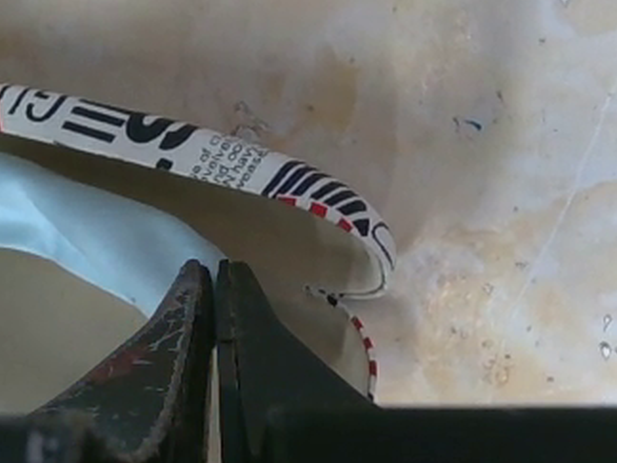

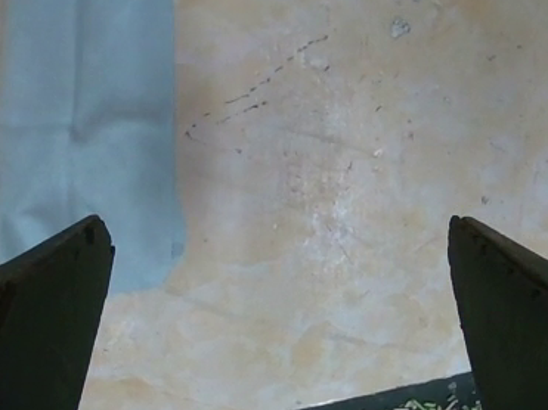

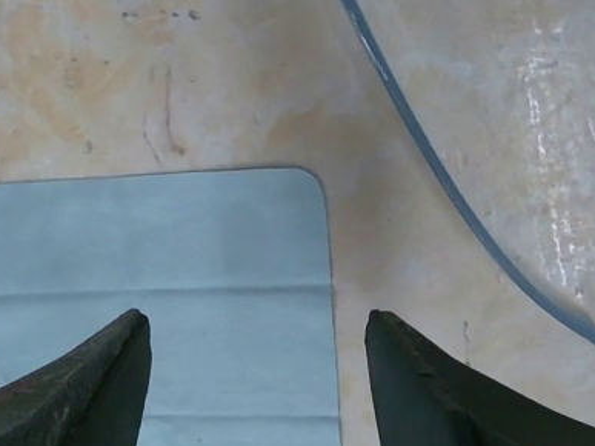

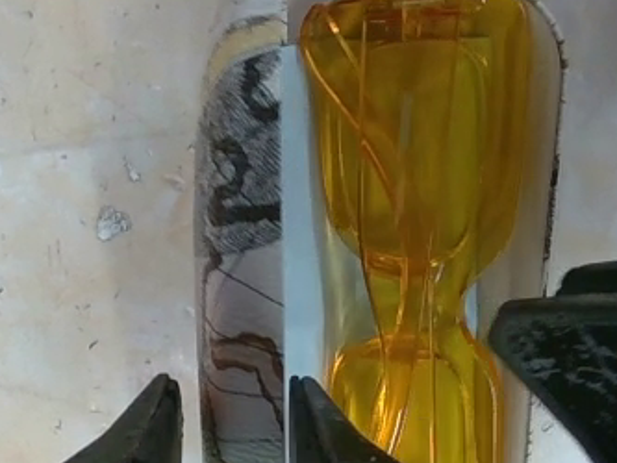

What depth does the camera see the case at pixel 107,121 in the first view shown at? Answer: ~0.154 meters
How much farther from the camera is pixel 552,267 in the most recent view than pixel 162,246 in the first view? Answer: 0.042 meters
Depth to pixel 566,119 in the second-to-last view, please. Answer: ~0.172 meters
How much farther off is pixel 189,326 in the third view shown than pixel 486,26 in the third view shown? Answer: ~0.039 meters
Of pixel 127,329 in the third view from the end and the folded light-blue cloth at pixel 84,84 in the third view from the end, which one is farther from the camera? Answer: pixel 127,329 in the third view from the end
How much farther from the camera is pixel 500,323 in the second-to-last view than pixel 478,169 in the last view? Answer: 0.025 meters
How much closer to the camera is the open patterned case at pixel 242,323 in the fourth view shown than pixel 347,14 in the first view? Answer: 0.056 meters
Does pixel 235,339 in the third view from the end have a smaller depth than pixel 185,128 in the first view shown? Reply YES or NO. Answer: NO
